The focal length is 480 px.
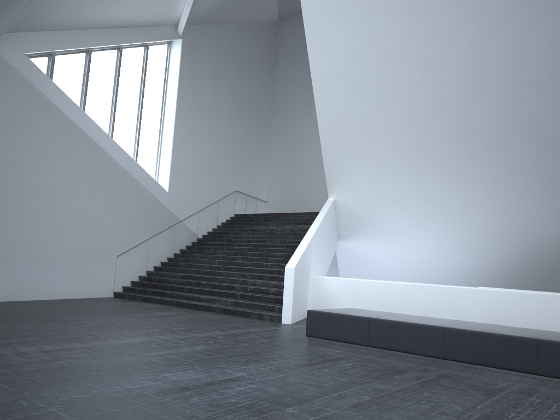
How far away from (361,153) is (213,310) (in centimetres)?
616

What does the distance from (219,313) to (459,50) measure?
8.20 meters

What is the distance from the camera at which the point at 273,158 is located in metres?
25.6

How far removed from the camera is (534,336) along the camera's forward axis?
6.17 m

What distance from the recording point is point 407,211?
48.5 feet

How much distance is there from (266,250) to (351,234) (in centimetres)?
340

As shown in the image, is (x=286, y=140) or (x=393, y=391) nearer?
(x=393, y=391)

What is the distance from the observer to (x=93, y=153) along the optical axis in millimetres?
14222

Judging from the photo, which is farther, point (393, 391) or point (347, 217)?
point (347, 217)

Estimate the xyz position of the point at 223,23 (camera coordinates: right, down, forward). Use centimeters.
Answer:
(-247, -813, 2119)

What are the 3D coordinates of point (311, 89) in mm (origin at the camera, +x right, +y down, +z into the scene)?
(1600, -6107, 24674)

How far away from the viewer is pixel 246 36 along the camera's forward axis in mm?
23231

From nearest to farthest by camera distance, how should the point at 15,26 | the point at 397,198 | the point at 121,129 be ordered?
the point at 15,26 < the point at 397,198 < the point at 121,129

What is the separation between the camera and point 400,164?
13535 millimetres

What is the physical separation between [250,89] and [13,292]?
15101 mm

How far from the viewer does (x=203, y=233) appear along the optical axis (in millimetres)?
19885

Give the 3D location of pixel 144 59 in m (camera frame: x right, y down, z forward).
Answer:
(-4.79, -5.33, 17.16)

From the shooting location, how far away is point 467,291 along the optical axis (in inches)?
401

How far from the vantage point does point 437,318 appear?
7.99m

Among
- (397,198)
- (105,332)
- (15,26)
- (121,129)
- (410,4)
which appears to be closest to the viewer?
(105,332)

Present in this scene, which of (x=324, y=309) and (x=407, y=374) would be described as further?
(x=324, y=309)

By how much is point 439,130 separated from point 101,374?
9629 millimetres

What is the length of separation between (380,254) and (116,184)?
366 inches
